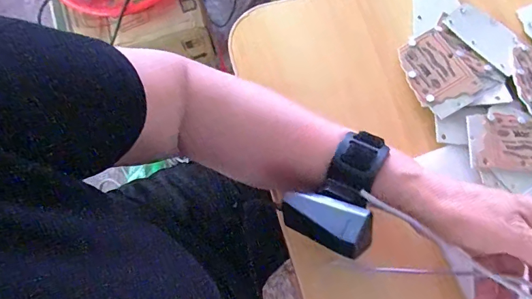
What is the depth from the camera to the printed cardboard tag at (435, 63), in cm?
38.0
